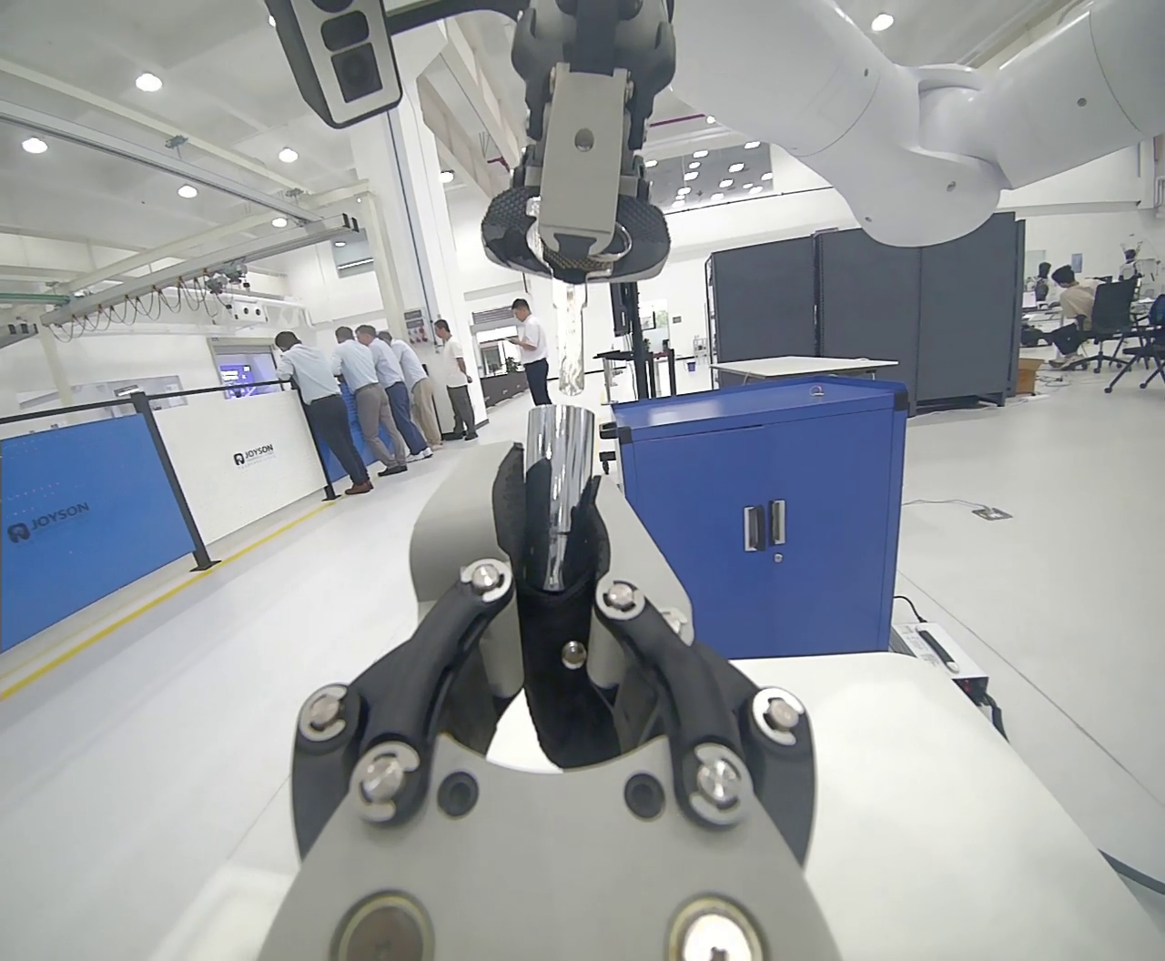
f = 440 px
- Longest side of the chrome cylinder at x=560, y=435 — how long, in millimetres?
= 49
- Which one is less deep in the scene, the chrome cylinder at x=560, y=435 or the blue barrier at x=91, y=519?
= chrome cylinder
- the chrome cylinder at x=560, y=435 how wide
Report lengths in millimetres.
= 14
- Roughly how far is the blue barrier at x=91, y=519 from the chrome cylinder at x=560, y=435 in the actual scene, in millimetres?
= 3228
